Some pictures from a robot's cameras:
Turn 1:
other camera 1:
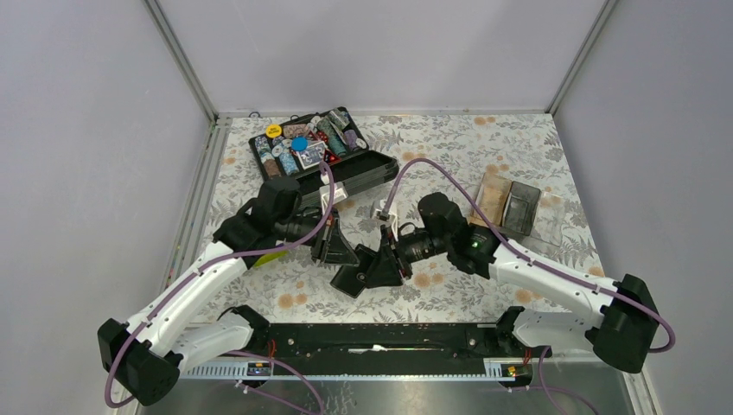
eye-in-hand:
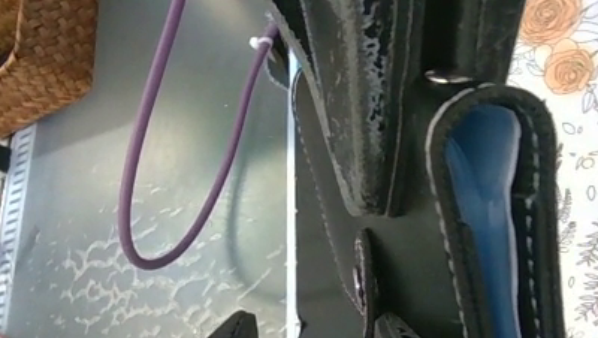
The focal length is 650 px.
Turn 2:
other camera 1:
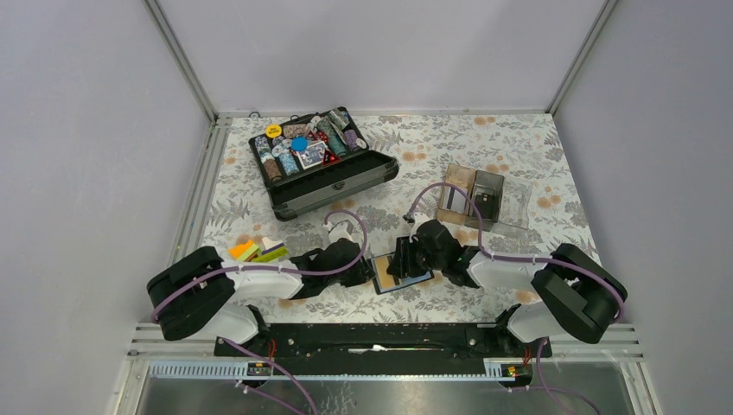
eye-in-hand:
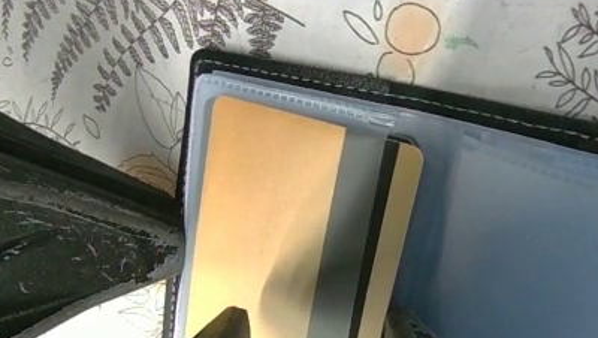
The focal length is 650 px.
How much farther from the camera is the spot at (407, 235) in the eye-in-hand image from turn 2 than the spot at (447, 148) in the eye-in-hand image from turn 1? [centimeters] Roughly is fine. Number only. 6
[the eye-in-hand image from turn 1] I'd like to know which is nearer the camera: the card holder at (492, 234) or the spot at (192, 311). card holder at (492, 234)
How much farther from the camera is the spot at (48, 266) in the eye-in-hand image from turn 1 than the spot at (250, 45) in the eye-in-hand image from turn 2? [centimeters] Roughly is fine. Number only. 43
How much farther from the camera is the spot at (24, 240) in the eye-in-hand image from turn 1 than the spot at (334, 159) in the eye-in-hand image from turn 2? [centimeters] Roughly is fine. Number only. 50
